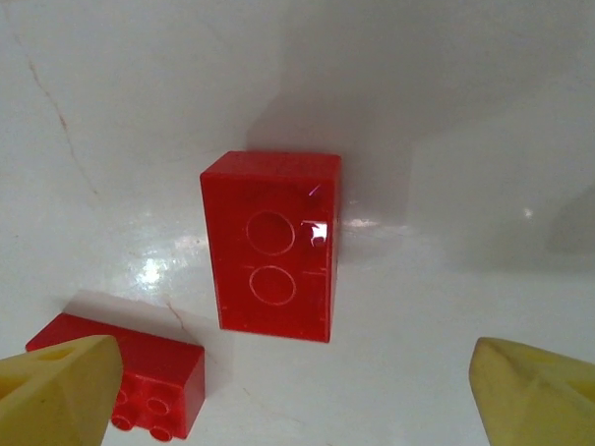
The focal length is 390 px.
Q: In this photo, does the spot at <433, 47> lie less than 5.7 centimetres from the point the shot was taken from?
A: no
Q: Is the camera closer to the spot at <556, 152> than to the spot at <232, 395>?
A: yes
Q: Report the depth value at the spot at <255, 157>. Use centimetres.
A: 10.3 centimetres
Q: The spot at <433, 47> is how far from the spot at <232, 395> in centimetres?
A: 14.5 centimetres
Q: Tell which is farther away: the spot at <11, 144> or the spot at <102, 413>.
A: the spot at <11, 144>
